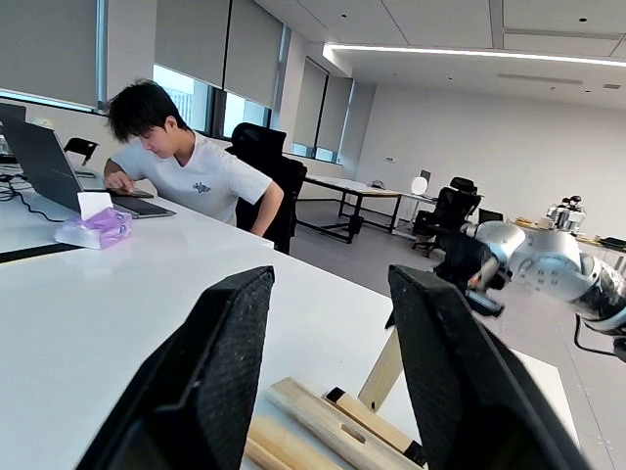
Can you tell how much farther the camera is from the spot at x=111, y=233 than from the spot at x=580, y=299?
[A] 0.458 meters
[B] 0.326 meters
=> B
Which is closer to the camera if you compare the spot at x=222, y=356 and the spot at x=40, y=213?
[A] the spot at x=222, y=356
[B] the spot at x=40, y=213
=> A
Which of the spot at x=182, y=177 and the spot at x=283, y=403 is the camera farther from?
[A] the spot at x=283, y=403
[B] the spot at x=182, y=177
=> B
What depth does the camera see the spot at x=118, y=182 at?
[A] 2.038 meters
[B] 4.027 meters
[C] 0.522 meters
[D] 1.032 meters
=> D
